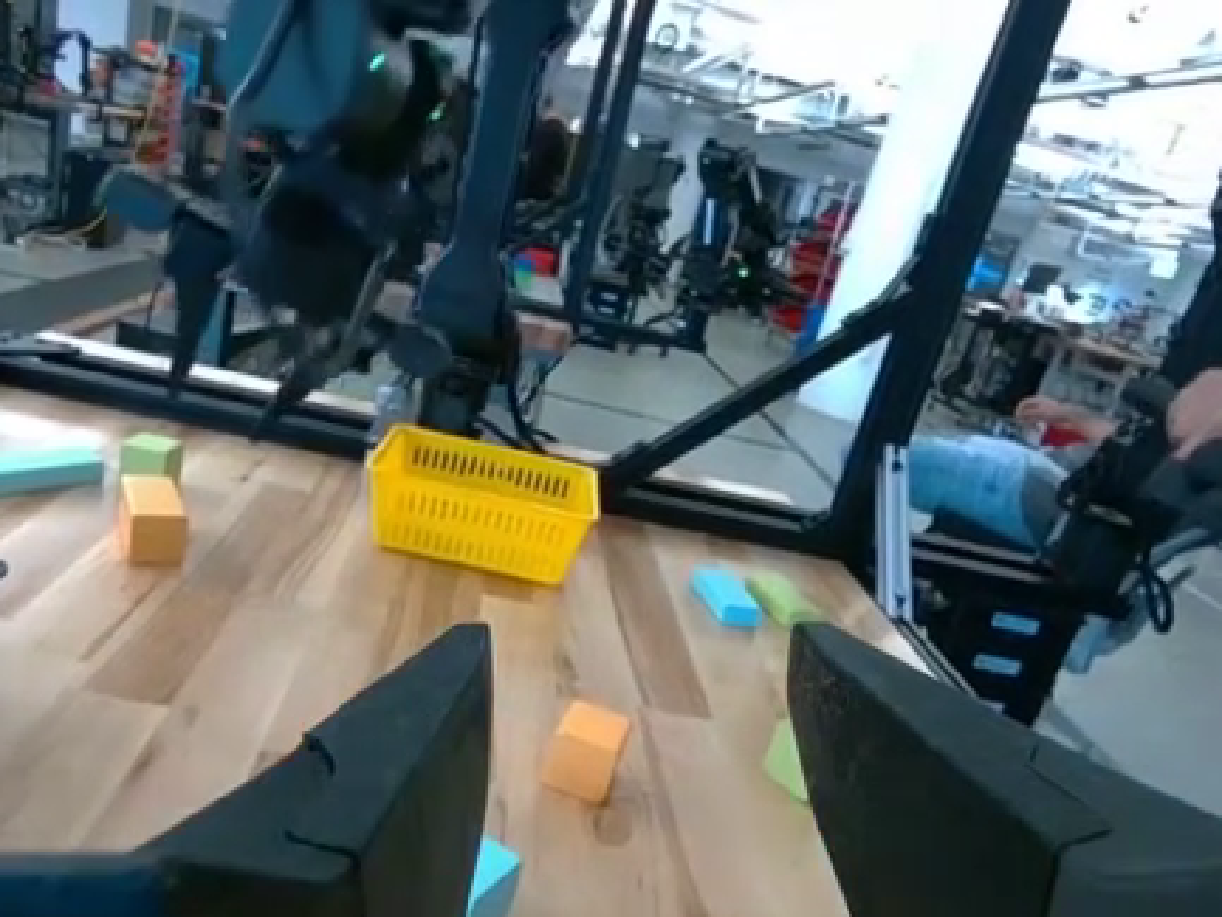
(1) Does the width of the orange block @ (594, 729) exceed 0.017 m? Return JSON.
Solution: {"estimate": true}
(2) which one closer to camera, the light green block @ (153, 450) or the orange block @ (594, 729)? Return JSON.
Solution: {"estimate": "orange block"}
